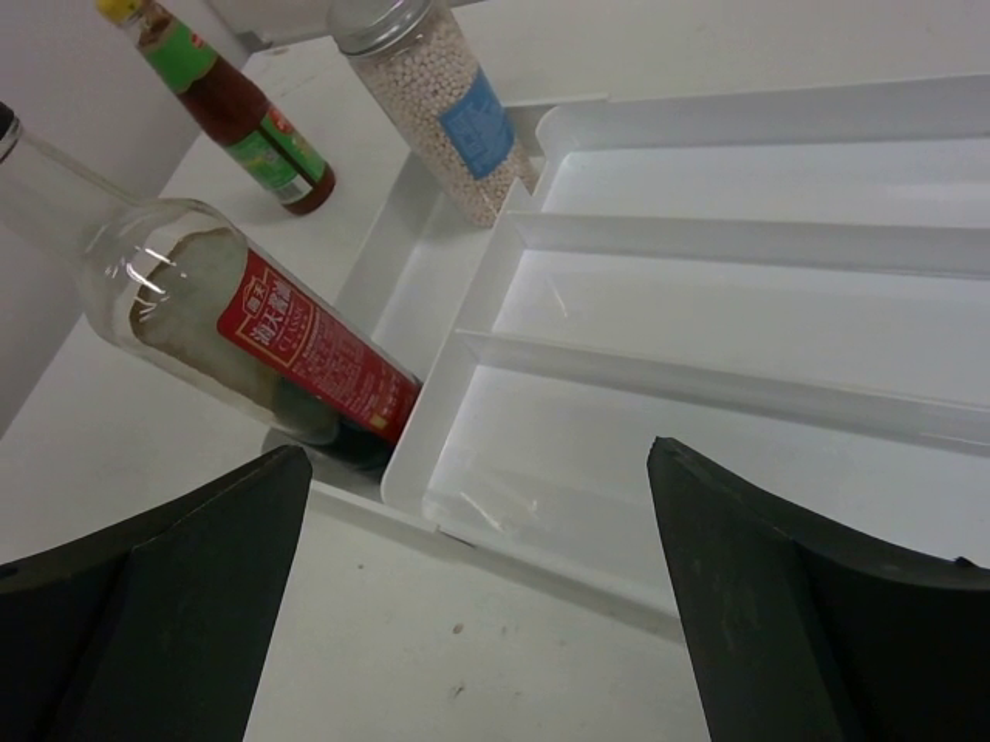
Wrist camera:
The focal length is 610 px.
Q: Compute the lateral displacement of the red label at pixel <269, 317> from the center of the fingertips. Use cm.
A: left 8.4 centimeters
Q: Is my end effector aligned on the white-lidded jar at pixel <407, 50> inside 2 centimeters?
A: nope
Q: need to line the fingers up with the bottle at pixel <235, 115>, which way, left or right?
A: left
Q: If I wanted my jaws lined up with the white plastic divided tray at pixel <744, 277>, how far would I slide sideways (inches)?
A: right 5.2 inches
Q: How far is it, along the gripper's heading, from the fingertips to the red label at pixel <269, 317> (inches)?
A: 3.6 inches
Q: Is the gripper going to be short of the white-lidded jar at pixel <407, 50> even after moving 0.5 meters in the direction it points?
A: nope
